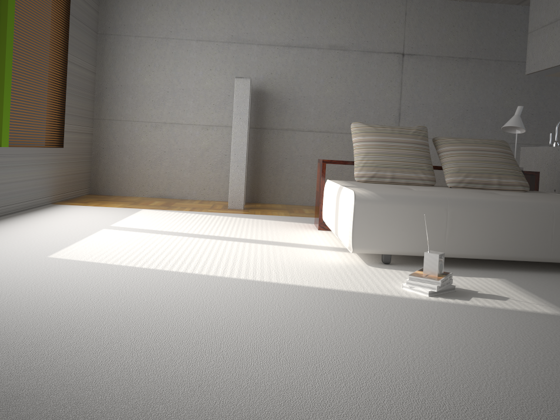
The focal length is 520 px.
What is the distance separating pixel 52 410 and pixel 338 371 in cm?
93

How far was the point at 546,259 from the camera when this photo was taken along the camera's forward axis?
3760 millimetres

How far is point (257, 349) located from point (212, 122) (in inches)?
227

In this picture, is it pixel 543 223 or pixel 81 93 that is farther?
pixel 81 93

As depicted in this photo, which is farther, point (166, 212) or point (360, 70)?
point (360, 70)

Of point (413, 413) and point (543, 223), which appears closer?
point (413, 413)

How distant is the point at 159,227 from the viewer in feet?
16.0

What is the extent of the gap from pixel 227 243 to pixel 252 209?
2560 mm

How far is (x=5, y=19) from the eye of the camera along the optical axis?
474 centimetres

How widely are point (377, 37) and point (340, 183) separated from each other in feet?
12.2

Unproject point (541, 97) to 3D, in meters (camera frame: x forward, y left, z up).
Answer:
(7.61, -3.91, 1.67)

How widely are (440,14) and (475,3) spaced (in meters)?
0.55

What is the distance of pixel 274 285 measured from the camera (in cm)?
304

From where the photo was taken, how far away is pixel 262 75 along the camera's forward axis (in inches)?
293

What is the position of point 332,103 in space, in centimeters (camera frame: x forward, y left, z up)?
(751, -77, 155)

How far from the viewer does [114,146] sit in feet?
24.5

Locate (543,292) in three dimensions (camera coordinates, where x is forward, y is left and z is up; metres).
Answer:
(3.23, -1.61, -0.50)

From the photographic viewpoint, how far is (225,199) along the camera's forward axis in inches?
300

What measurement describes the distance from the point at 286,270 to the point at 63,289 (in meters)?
1.35

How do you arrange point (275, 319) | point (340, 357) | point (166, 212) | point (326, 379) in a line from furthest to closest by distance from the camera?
point (166, 212), point (275, 319), point (340, 357), point (326, 379)

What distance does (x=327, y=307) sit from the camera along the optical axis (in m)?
2.68

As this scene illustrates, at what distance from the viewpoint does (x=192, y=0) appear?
7275 millimetres

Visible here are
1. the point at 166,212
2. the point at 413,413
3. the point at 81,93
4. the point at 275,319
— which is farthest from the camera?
the point at 81,93
